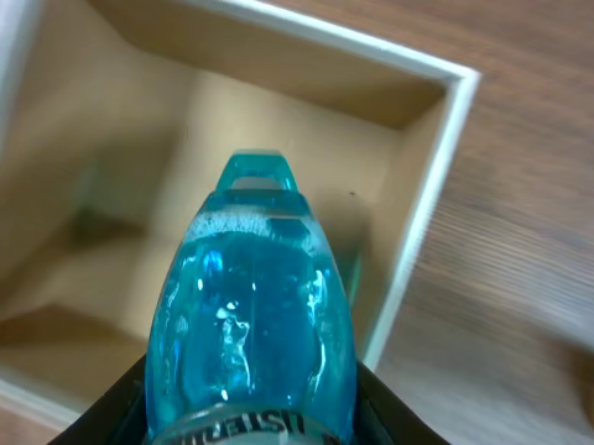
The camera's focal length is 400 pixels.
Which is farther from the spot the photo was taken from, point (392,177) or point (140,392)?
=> Point (392,177) is farther.
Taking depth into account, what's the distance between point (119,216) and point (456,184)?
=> Looks like 21.7 cm.
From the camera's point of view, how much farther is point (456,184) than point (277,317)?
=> The gap is 19.1 cm.
